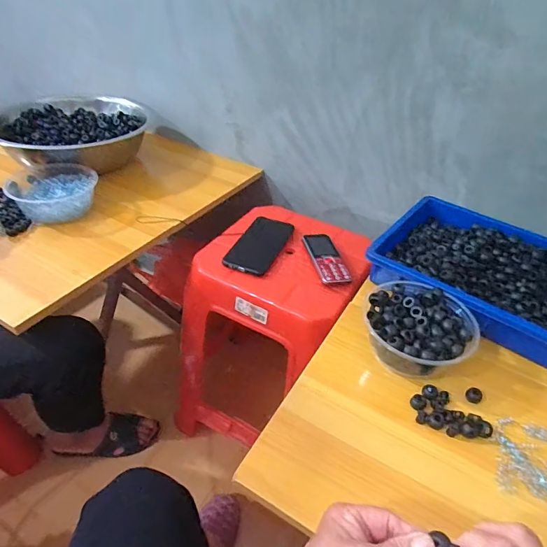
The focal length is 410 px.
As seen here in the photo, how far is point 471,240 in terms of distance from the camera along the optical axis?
0.651 meters

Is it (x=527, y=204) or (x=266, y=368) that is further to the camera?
(x=266, y=368)

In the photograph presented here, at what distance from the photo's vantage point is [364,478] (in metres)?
0.412

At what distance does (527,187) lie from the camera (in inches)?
26.66

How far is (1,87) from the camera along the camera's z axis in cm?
142.2

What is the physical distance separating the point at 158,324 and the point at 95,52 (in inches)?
30.42

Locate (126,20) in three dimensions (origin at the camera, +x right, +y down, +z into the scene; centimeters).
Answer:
(-36.4, -62.7, 100.5)

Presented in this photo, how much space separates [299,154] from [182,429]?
2.207ft

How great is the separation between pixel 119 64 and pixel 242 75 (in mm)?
402

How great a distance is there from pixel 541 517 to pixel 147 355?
3.189ft

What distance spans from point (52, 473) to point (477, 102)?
109.9 cm

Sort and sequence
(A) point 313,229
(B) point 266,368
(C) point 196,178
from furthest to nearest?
1. (B) point 266,368
2. (C) point 196,178
3. (A) point 313,229

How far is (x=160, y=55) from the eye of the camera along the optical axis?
38.65 inches

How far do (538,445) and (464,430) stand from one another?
0.081 metres

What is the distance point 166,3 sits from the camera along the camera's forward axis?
0.897 meters

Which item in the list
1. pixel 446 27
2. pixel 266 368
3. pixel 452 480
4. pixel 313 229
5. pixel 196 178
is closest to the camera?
pixel 452 480

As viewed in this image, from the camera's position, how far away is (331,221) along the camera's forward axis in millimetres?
912

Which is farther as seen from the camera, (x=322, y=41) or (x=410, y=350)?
(x=322, y=41)

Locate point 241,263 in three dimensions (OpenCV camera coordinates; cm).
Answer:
(-5.4, -1.7, 69.1)

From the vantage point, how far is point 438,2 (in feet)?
2.025

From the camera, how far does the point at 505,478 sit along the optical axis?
1.328 ft

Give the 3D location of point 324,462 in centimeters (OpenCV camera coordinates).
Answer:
(5.3, 19.6, 42.1)

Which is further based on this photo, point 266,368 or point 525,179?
point 266,368
